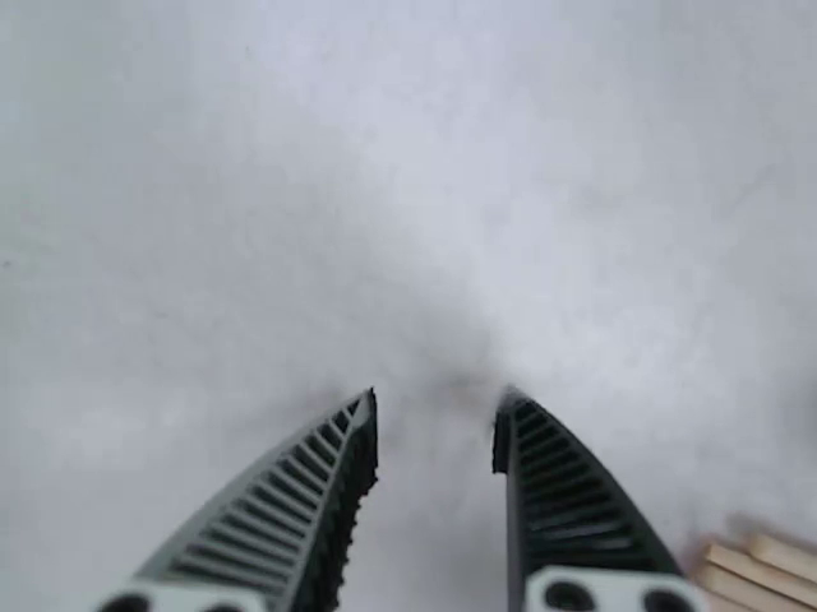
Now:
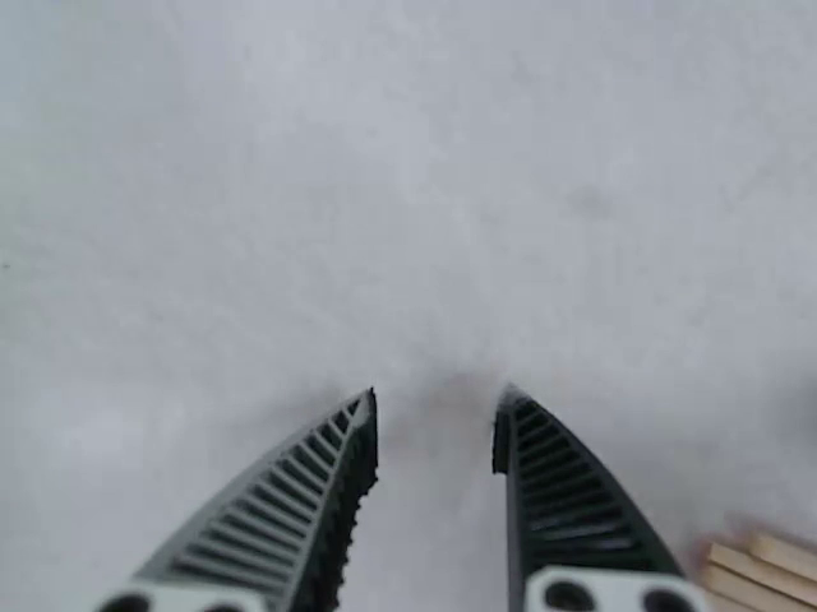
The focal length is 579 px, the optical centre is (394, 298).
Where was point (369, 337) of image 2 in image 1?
[370, 337]
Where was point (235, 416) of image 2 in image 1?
[235, 415]
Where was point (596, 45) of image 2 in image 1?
[601, 46]
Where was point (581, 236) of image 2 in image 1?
[583, 238]
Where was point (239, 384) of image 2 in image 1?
[239, 384]
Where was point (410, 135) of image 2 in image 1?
[413, 135]
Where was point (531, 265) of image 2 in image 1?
[533, 267]
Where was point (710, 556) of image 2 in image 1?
[709, 556]
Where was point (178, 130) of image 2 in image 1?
[179, 128]
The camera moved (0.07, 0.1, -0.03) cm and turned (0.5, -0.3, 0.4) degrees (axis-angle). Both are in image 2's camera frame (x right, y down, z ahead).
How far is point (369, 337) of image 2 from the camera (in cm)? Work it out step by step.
Match in image 1: (370, 337)
Lens distortion: small
With the camera's turn undone = (370, 337) rotated by (-0.5, 0.3, -0.4) degrees = (373, 342)
Shift in y = 342 - 337 = 5 px, too small to triangulate
Depth by eye ≈ 10.9 cm
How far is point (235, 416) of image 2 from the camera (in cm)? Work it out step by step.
Match in image 1: (235, 415)
Lens distortion: small
With the camera's turn undone = (235, 415) rotated by (-0.5, 0.3, -0.4) degrees = (239, 421)
Shift in y = 421 - 416 = 5 px, too small to triangulate
Depth by eye ≈ 11.2 cm
